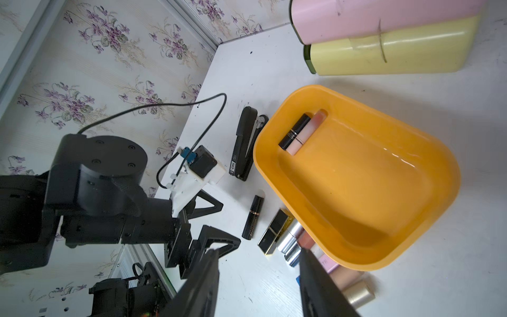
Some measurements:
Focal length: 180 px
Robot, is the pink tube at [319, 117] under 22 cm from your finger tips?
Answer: no
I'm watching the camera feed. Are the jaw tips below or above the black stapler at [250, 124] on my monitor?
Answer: below
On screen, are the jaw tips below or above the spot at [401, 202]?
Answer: below
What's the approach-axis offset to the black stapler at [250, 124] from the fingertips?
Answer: 31 cm
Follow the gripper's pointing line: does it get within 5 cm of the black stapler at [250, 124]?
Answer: yes
